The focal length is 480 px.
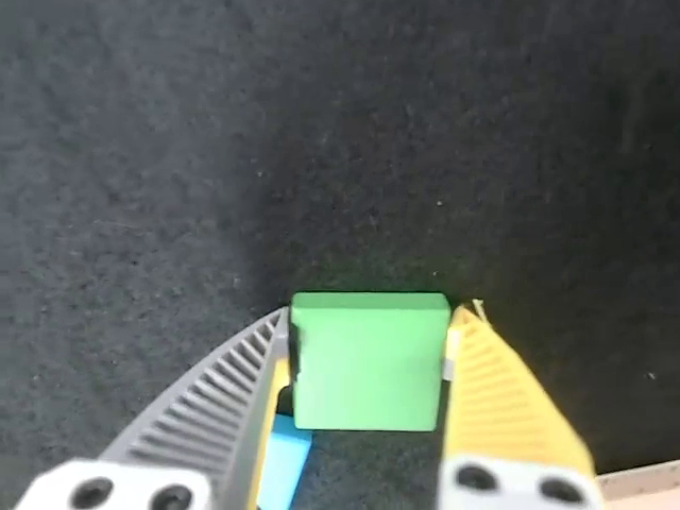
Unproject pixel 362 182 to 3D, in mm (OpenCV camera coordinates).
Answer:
(7, -14, 103)

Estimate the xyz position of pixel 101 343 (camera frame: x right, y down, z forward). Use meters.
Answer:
(-0.056, 0.023, 0.120)

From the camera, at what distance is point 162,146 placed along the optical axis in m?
0.098

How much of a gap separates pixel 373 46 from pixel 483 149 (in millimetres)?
31

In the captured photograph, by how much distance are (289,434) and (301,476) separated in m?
0.020

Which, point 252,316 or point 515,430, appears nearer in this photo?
point 515,430

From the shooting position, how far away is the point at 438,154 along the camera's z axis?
0.100 m

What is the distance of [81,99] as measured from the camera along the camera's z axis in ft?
0.309

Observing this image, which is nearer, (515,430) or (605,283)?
(515,430)

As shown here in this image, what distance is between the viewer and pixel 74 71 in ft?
0.302

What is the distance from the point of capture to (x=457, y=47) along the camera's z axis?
0.091m

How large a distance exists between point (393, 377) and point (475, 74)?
0.231 feet

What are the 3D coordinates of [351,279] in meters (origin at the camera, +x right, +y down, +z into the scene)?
(0.005, 0.007, 0.114)

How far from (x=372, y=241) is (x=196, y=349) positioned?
0.170ft

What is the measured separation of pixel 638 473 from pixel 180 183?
147mm

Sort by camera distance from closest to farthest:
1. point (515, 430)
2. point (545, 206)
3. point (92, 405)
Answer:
point (515, 430) < point (545, 206) < point (92, 405)

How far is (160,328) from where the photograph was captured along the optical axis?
0.388 feet

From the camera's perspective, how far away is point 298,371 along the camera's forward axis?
117 millimetres

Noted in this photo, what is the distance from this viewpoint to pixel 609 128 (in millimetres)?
99

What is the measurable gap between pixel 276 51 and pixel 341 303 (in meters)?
0.056

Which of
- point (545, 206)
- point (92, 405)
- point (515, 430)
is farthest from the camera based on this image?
point (92, 405)

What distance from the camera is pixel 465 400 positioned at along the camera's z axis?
9.3 cm
